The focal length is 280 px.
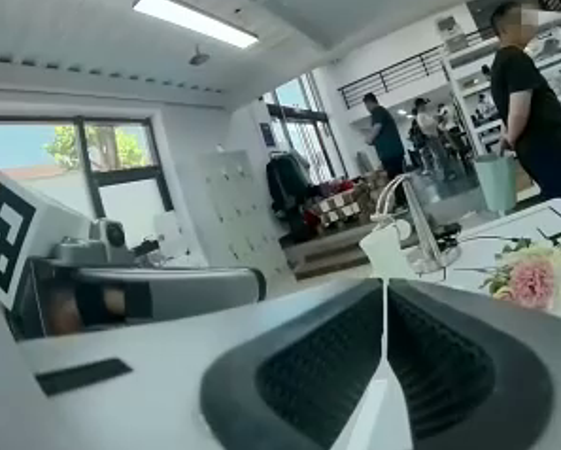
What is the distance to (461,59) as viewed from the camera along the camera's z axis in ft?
7.223

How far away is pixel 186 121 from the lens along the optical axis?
3.895 meters

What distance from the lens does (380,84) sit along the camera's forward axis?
405.2 centimetres

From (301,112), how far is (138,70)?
2.692m

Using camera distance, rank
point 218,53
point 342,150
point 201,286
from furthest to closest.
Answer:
point 342,150 → point 218,53 → point 201,286

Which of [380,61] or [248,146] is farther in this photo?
[248,146]

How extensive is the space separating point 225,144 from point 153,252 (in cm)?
184.3

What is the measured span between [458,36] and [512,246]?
293.8 centimetres

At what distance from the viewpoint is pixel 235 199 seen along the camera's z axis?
3772 mm

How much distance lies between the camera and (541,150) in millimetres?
916

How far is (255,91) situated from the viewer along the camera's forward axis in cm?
405.4

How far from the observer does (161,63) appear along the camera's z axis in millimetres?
2980

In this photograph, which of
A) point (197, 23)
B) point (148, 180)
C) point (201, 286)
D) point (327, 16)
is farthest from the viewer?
point (148, 180)

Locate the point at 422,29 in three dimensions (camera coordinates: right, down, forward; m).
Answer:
(2.078, -3.071, 3.381)

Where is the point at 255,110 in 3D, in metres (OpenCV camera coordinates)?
(-0.528, -2.021, 5.069)

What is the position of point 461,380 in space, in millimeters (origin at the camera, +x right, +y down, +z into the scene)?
(49, 51, 74)

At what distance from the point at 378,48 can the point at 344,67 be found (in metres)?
0.678

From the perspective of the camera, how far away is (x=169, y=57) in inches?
114.49

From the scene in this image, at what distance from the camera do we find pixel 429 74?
11.793 ft

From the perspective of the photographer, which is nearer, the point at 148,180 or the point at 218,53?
the point at 218,53

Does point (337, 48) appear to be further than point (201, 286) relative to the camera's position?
Yes

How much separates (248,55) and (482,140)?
3.068 m

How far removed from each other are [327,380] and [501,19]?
5.423 feet
